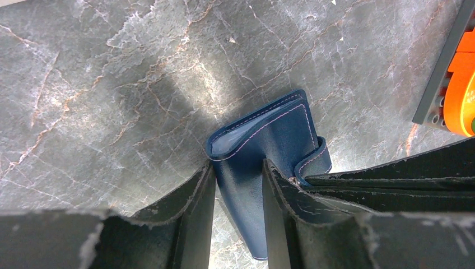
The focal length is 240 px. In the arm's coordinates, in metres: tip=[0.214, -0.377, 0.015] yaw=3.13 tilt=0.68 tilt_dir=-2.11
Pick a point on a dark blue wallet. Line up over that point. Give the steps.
Dark blue wallet: at (273, 134)
Where the gripper would land: (238, 165)
Gap right in the image ~ 0.019 m
Gap up in the image ~ 0.020 m
Image right, in the arm's axes = (cos(yaw), sin(yaw)) = (cos(3.13), sin(3.13)) = (-1.000, 0.012)
Image up, in the arm's axes = (-sin(yaw), cos(yaw)) = (-0.012, -1.000)
Move = gap right * image right + gap up * image up = 0.019 * (-1.000, 0.012) + 0.020 * (-0.012, -1.000) = (-0.019, -0.020) m
New position = tip + move = (0.214, -0.377) + (-0.019, -0.020) = (0.195, -0.397) m
Length of the move = sqrt((-0.019)**2 + (-0.020)**2) = 0.028 m
Lined up to begin with (within 0.02 m)? 0.028 >= 0.02, so no
